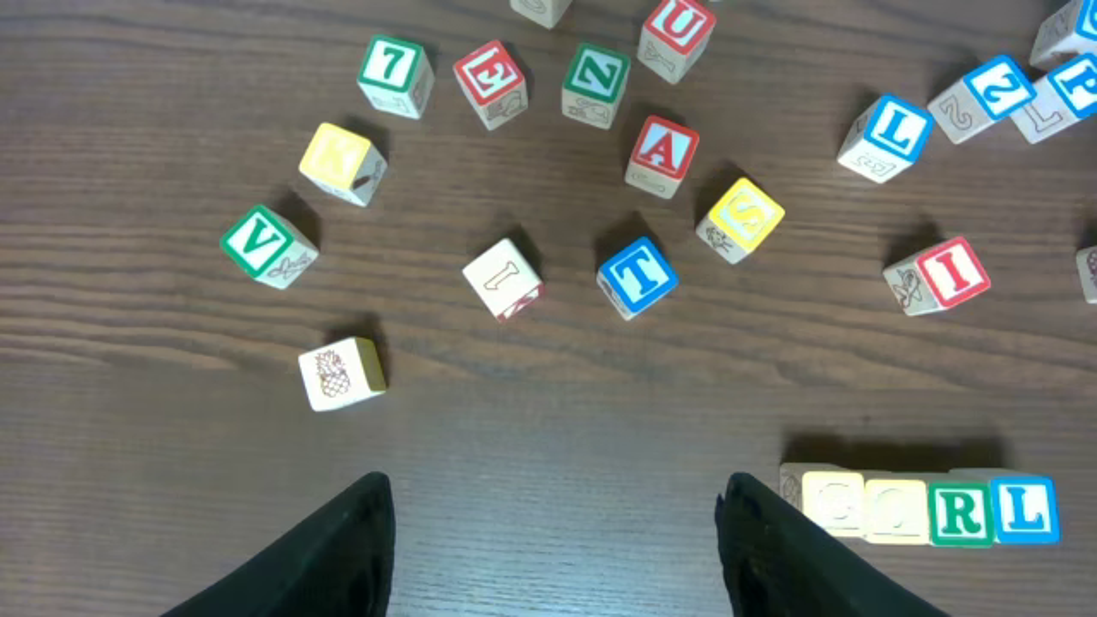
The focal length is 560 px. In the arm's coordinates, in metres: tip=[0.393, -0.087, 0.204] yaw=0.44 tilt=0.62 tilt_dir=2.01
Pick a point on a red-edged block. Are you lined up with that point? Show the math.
Red-edged block: at (950, 266)
Where the gripper would land if lowered straight down: (547, 435)
Gap right in the image ~ 0.205 m
Gap up in the image ~ 0.088 m
Image right, in the arm's axes = (cos(yaw), sin(yaw)) = (cos(0.44), sin(0.44)) = (0.905, 0.426)
Image up, in the arm's axes = (-sin(yaw), cos(yaw)) = (-0.426, 0.905)
Move = gap right * image right + gap up * image up = 0.205 * (0.905, 0.426) + 0.088 * (-0.426, 0.905) = (0.148, 0.167) m
Target = tip + move = (0.393, -0.087) + (0.148, 0.167) = (0.541, 0.080) m
Distance to move = sqrt(0.148**2 + 0.167**2) = 0.223 m
Lined up (within 0.02 m)? 0.223 >= 0.02, so no
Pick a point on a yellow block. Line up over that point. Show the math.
Yellow block: at (748, 213)
Where the gripper would land if lowered straight down: (547, 435)
Gap right in the image ~ 0.102 m
Gap up in the image ~ 0.116 m
Image right, in the arm's axes = (cos(yaw), sin(yaw)) = (cos(0.44), sin(0.44)) = (0.905, 0.426)
Image up, in the arm's axes = (-sin(yaw), cos(yaw)) = (-0.426, 0.905)
Move = gap right * image right + gap up * image up = 0.102 * (0.905, 0.426) + 0.116 * (-0.426, 0.905) = (0.043, 0.148) m
Target = tip + move = (0.393, -0.087) + (0.043, 0.148) = (0.436, 0.061) m
Distance to move = sqrt(0.043**2 + 0.148**2) = 0.154 m
Lined up before the move (within 0.02 m)? 0.154 >= 0.02, so no
